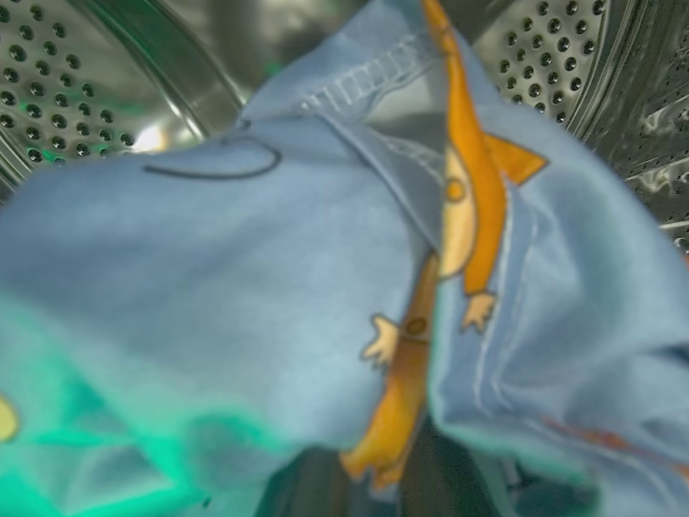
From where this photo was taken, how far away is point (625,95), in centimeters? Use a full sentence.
The estimated depth of point (625,95) from the camera is 24.8 centimeters.
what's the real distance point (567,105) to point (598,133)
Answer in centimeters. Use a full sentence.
Measured in 3D, the distance from point (567,105) to point (598,133) is 3.4 centimeters.
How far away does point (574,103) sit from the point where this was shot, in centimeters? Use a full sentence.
Point (574,103) is at a depth of 26.2 centimeters.
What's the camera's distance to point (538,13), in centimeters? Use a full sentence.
From where the picture was taken, point (538,13) is about 23.1 centimeters away.
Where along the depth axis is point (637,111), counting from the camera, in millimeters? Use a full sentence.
Along the camera's viewing axis, point (637,111) is 245 millimeters out.
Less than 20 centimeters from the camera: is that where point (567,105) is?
No
